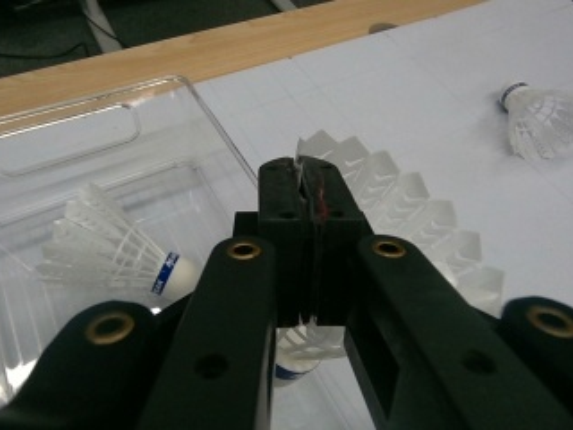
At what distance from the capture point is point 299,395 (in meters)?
0.219

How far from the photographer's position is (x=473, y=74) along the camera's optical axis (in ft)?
1.332

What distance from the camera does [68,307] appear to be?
0.229 m

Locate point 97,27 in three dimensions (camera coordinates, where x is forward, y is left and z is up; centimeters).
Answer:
(132.0, 65.5, 64.9)

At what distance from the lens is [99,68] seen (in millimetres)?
373

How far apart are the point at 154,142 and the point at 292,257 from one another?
251 mm

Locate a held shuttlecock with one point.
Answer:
(423, 224)

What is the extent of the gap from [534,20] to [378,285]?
1.813 ft

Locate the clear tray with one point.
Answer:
(65,138)

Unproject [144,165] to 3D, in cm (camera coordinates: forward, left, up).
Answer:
(29.1, 10.8, 3.7)

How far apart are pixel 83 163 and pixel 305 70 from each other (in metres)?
0.218

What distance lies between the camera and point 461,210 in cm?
30.7

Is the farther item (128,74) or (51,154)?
(128,74)

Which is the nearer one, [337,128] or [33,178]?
[33,178]

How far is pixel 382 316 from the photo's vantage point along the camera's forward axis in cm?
6.8

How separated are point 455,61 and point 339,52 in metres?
0.126

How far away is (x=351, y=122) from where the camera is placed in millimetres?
346

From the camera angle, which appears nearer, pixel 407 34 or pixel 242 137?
pixel 242 137

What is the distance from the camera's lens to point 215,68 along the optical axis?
1.279ft
